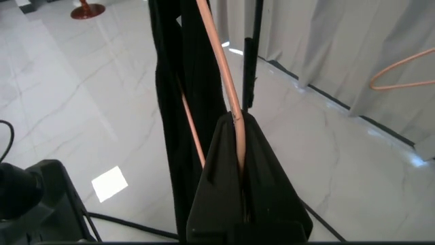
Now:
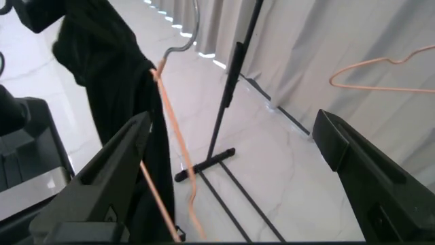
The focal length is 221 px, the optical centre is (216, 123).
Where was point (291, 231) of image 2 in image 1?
[346, 225]
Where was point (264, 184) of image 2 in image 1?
[307, 175]
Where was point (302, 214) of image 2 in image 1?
[356, 201]
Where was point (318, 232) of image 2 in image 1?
[379, 220]
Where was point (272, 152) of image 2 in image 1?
[310, 138]
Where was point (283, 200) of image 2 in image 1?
[331, 189]
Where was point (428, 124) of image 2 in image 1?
out of view
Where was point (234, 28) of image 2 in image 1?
[243, 10]
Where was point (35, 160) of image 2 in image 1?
[57, 236]
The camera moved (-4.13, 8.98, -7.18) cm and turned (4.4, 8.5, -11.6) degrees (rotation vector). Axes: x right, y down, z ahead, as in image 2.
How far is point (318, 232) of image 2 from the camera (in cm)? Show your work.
Match in image 1: (379, 220)
Lens distortion: small
With the camera's turn undone = (379, 220) rotated by (-4.4, -8.5, 11.6) degrees = (316, 258)
Disparity in y = 258 - 232 = 26 px
Pixels from centre = 258 - 123 = 135 px
Depth = (focal length * move down - pixels from centre * move ahead) / disparity = (221 * 8.98 - 135 * (-7.18)) / 26 = (1984.58 - (-969.3)) / 26 = 2953.88 / 26 = 113.6 cm
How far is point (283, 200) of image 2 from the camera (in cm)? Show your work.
Match in image 1: (331, 189)
Lens distortion: small
With the camera's turn undone = (331, 189) rotated by (-4.4, -8.5, 11.6) degrees = (278, 222)
Disparity in y = 222 - 200 = 22 px
Pixels from centre = 222 - 123 = 99 px
Depth = (focal length * move down - pixels from centre * move ahead) / disparity = (221 * 8.98 - 99 * (-7.18)) / 22 = (1984.58 - (-710.82)) / 22 = 2695.4 / 22 = 122.5 cm
